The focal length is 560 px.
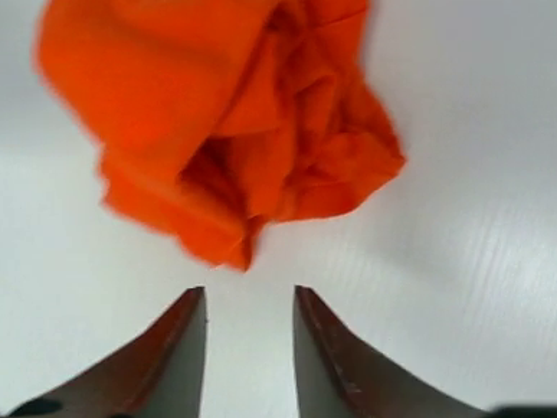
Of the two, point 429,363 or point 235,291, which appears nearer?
point 429,363

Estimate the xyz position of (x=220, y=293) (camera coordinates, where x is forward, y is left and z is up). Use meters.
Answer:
(0.366, 0.038, -0.055)

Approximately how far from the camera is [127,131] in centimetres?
25.2

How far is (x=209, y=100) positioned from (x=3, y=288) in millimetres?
271

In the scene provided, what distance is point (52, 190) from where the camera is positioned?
0.393m

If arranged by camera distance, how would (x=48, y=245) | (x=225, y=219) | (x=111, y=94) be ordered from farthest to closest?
1. (x=48, y=245)
2. (x=225, y=219)
3. (x=111, y=94)

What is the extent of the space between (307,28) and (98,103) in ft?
0.379

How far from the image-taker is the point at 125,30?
0.838ft

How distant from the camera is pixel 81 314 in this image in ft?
1.301

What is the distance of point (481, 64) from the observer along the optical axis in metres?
0.314

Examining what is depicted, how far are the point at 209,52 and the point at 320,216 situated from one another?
0.426 ft

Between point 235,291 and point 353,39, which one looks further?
point 235,291

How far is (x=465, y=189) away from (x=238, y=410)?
0.666 ft

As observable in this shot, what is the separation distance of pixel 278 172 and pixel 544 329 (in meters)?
0.175

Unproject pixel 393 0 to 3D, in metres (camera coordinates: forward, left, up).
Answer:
(0.324, -0.064, 0.117)

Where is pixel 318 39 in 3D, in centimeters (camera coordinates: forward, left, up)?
(30.2, -2.1, 8.9)

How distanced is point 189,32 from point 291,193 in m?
0.109

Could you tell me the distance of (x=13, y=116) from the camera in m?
0.396

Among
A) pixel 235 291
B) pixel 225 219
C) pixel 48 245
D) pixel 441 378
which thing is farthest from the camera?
pixel 48 245

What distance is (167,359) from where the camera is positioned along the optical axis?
92 millimetres

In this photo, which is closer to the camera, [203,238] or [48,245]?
[203,238]

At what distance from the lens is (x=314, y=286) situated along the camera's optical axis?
0.350 meters

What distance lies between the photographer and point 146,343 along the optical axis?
10.2 centimetres
